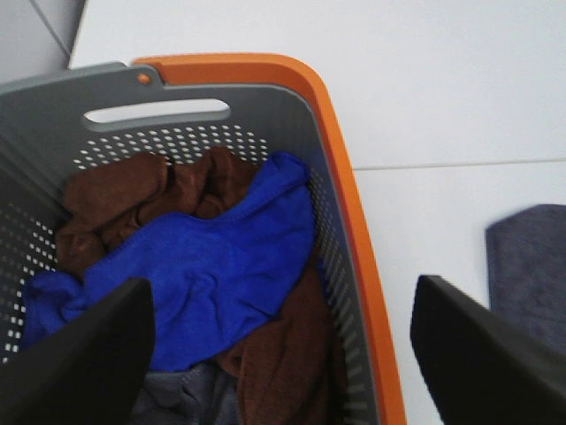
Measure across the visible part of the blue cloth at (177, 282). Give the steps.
True size ≈ 12.4 cm
Opposite edges: (147, 224), (214, 354)
Size in pixels = √((214 - 147)² + (354 - 224)²) = 146 px
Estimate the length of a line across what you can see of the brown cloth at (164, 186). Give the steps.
True size ≈ 17.5 cm
Opposite edges: (57, 236), (233, 155)
Size in pixels = √((233 - 57)² + (236 - 155)²) = 194 px
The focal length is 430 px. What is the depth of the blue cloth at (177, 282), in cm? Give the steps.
Depth = focal length × true size / size in pixels = 430 × 12.4 / 146 = 36.5 cm
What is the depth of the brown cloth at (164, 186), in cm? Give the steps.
Depth = focal length × true size / size in pixels = 430 × 17.5 / 194 = 38.8 cm
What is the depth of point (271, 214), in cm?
36.7
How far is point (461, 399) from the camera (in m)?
0.094
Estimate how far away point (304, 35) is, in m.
0.585
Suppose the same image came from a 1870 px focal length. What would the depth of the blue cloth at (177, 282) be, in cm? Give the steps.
Depth = focal length × true size / size in pixels = 1870 × 12.4 / 146 = 158.8 cm
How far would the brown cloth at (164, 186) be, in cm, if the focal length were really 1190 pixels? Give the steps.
Depth = focal length × true size / size in pixels = 1190 × 17.5 / 194 = 107.3 cm
